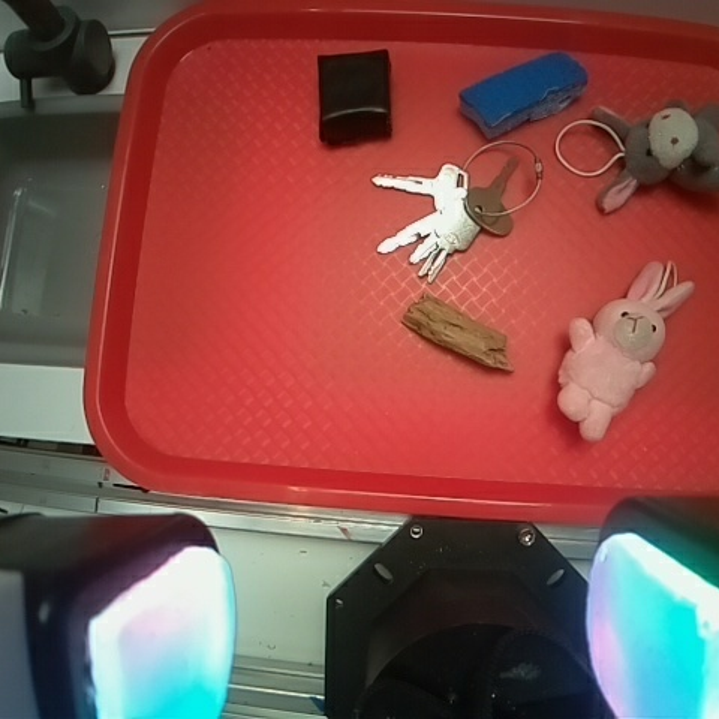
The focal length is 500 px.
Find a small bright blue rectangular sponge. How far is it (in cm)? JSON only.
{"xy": [523, 89], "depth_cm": 27.7}
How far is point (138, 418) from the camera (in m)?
0.282
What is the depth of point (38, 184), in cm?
30.7
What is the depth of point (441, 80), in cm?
29.7
